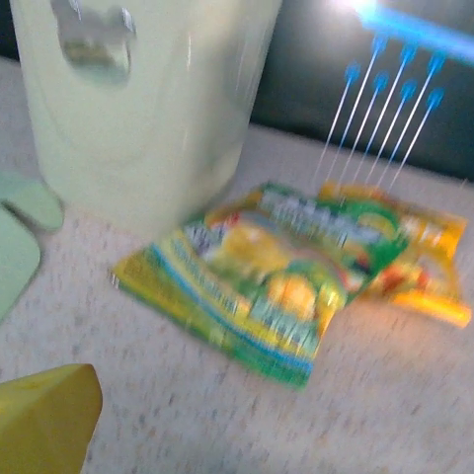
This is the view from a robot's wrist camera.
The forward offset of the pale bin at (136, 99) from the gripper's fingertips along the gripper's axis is 15.2 centimetres.
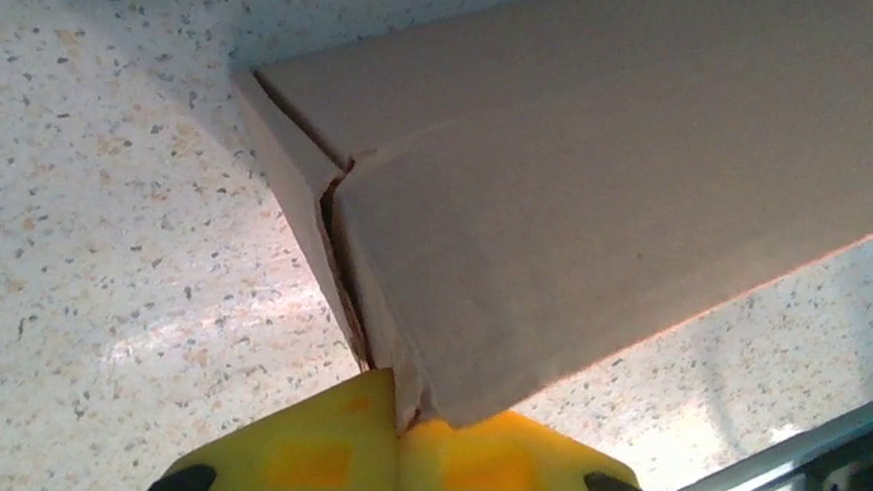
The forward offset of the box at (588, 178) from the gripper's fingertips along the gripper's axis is 1.5 centimetres.
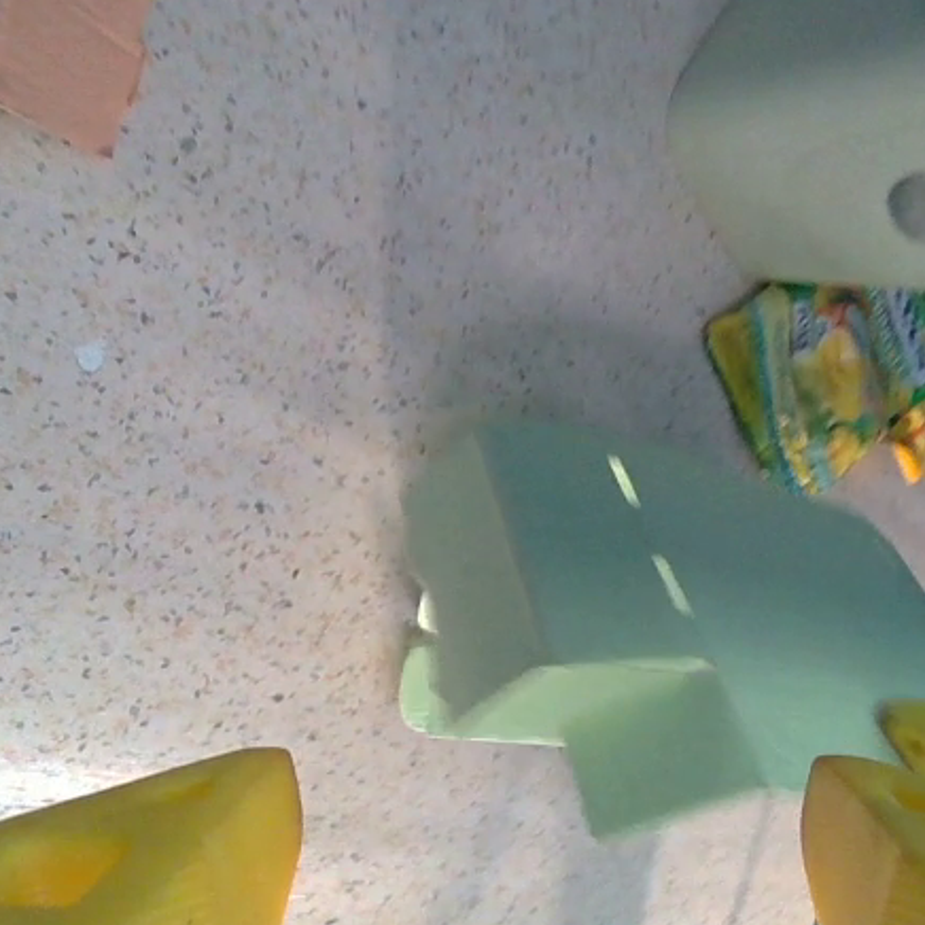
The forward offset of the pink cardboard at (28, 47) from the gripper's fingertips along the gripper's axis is 16.5 centimetres.
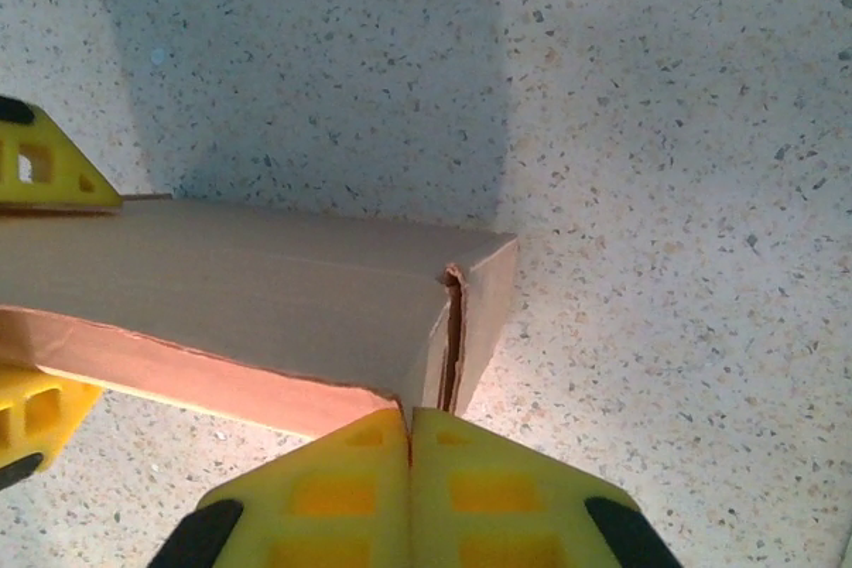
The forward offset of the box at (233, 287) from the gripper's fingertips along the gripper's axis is 3.3 centimetres.
